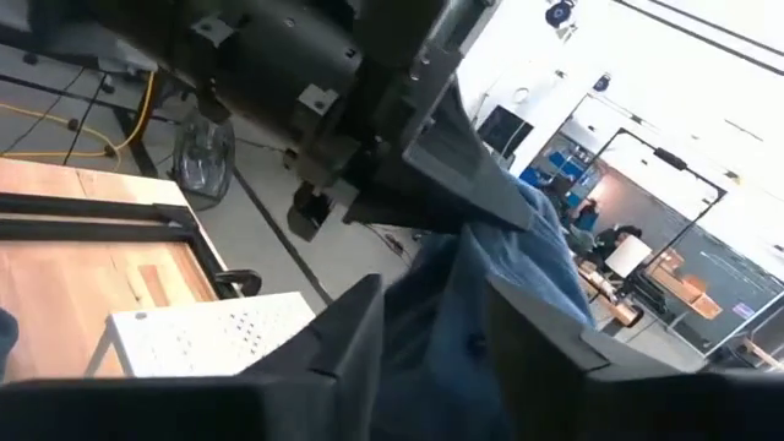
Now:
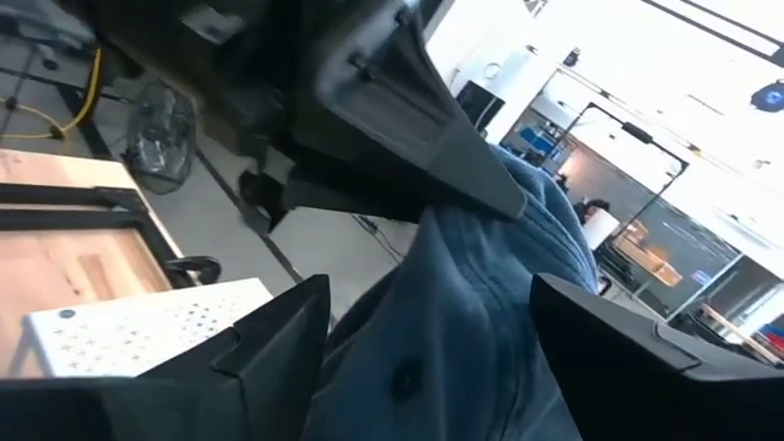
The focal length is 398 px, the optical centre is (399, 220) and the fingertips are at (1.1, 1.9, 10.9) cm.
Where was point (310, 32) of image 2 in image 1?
[390, 105]
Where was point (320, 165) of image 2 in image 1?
[378, 193]
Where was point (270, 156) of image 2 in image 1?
[337, 185]
